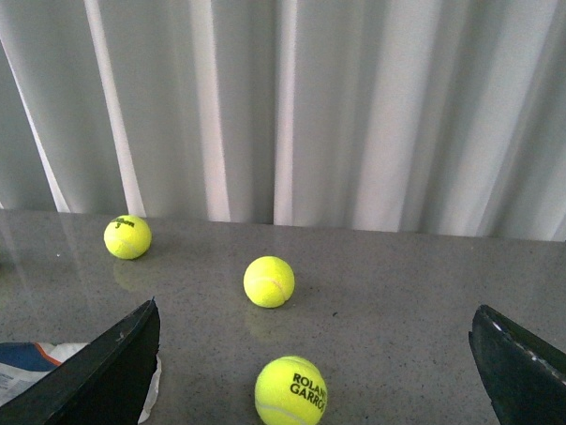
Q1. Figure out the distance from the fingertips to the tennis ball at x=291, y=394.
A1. 26.0 centimetres.

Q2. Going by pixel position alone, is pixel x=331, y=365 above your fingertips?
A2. No.

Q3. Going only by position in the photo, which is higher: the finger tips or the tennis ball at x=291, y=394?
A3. The finger tips.

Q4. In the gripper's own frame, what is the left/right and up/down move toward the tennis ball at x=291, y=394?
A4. Right: 0.3 centimetres; down: 22.1 centimetres.

